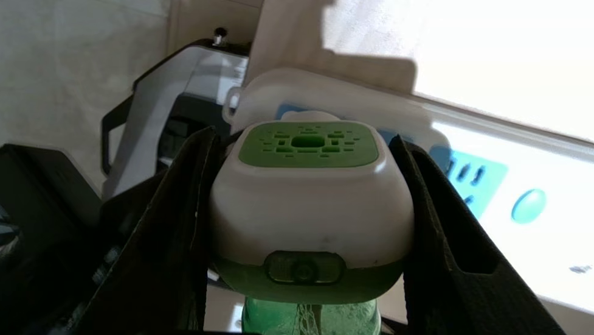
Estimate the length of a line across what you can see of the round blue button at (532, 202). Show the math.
Real size ~ 1.8 cm
Edges: (514, 220), (544, 191)
Apparent size = sqrt((544 - 514)**2 + (220 - 191)**2) = 42 px
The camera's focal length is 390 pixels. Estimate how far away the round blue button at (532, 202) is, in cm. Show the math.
Depth = focal length * real size / apparent size = 390 * 1.8 / 42 = 16.7 cm
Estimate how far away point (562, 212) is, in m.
0.184
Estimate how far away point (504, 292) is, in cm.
6.8
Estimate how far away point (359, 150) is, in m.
0.092
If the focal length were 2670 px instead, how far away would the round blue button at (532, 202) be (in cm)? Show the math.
Depth = focal length * real size / apparent size = 2670 * 1.8 / 42 = 114.4 cm
